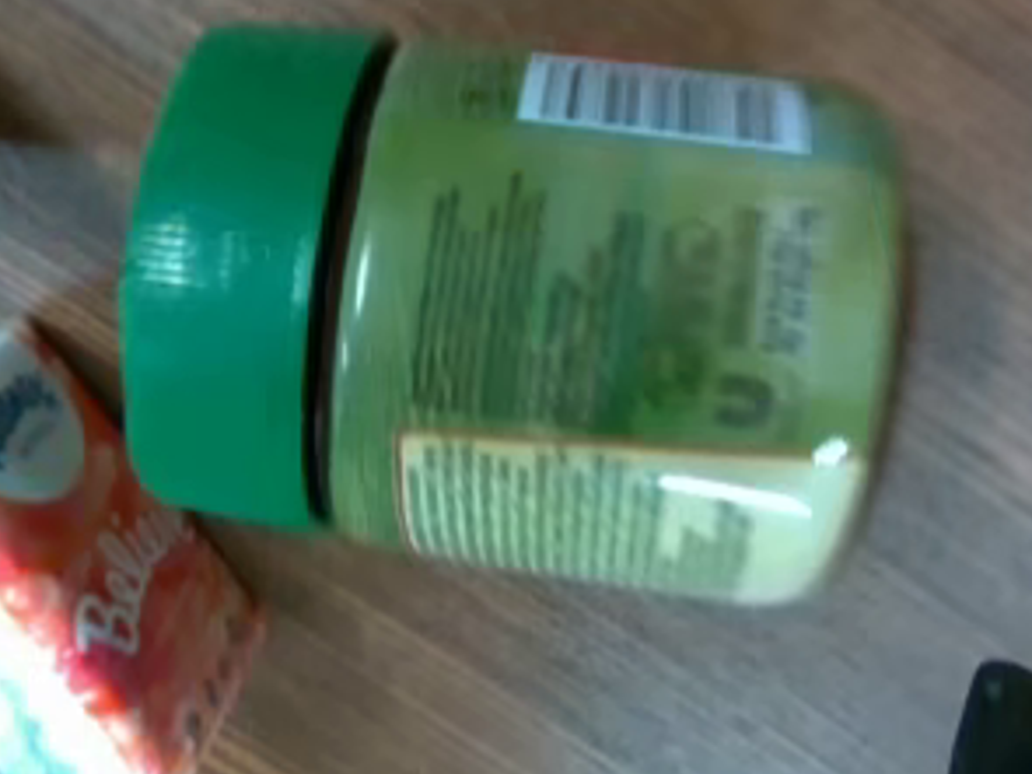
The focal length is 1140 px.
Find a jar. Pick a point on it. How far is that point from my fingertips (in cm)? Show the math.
Where the fingertips would meet: pixel (406, 715), depth: about 9.5 cm
Jar: pixel (509, 299), depth: about 11.2 cm
Forward = object depth - fingertip depth = 11.2 - 9.5 = 1.7 cm
Right of the fingertips: about 1.0 cm
Down from the fingertips: about -3.5 cm
Distance = sqrt(forward^2 + right^2 + down^2) = sqrt(1.7^2 + 1.0^2 + (-3.5)^2) = 4.0 cm
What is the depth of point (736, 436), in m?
0.113
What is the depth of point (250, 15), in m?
0.178
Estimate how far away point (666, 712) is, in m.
0.211
